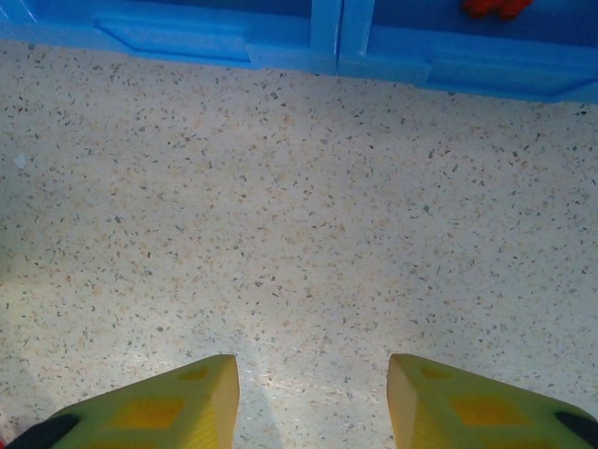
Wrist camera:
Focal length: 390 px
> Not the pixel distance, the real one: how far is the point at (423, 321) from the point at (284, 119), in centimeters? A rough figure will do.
15cm
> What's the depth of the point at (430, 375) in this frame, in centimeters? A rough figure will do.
8cm
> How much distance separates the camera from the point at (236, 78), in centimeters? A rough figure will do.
23cm
